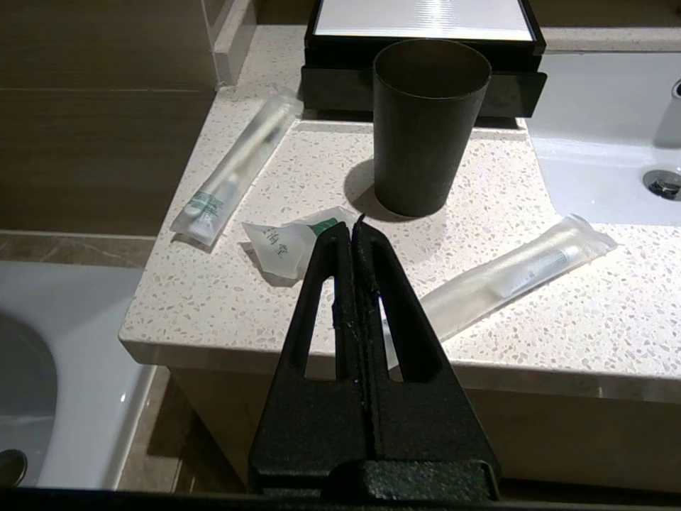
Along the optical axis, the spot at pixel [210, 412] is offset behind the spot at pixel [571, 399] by 0.071m.
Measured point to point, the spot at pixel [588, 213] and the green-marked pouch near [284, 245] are 0.429m apart.
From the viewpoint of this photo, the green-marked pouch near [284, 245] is 0.312m away.
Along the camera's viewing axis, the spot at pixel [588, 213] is 0.574m out.
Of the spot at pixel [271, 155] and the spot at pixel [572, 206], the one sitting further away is the spot at pixel [572, 206].
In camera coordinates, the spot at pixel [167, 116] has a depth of 0.526m.
